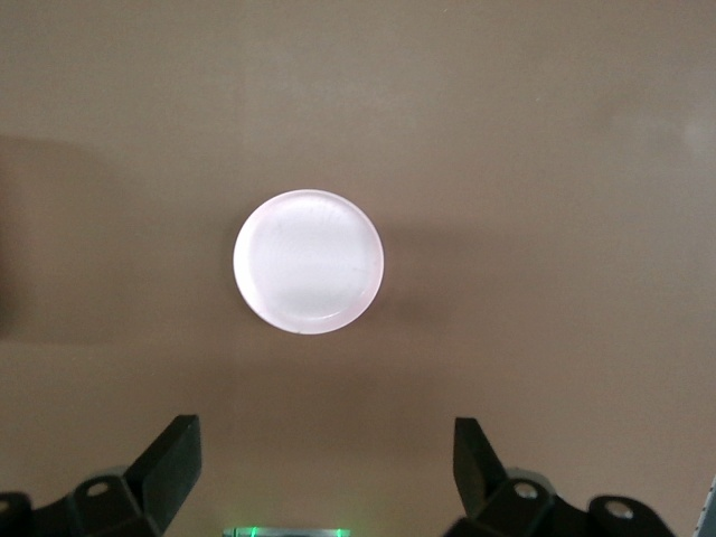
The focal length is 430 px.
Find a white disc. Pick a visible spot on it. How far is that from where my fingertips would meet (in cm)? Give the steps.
Where the fingertips would meet: pixel (332, 428), depth ~ 16.4 cm
White disc: pixel (309, 248), depth ~ 54.9 cm
Forward = object depth - fingertip depth = 54.9 - 16.4 = 38.5 cm
Right of the fingertips ~ -5.4 cm
Down from the fingertips ~ -8.7 cm
Total distance = sqrt(forward**2 + right**2 + down**2) = sqrt(38.5**2 + (-5.4)**2 + (-8.7)**2) = 39.8 cm
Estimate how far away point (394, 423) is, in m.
0.623
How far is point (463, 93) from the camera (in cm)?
51.1
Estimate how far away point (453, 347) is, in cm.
59.7
